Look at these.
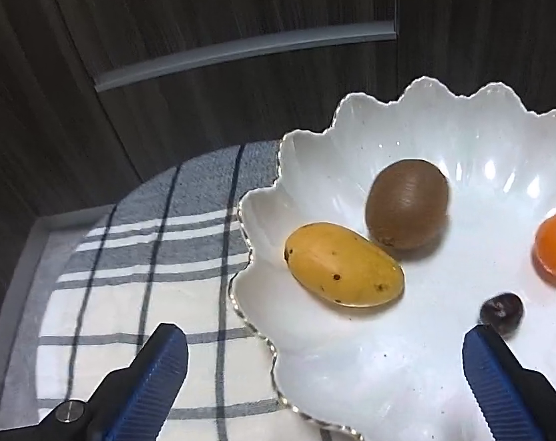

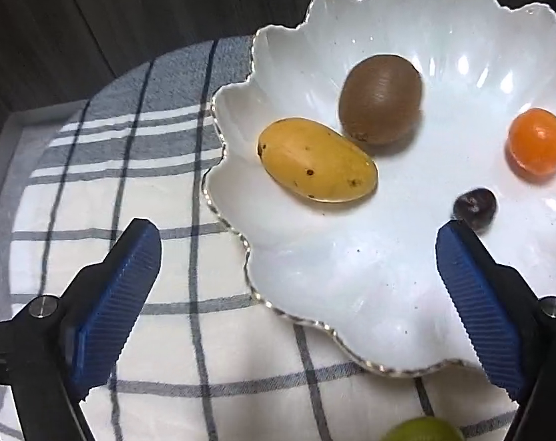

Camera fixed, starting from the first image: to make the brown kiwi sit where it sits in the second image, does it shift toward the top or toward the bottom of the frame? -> toward the top
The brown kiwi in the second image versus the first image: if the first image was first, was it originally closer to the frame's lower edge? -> yes
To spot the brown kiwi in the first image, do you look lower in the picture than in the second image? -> yes
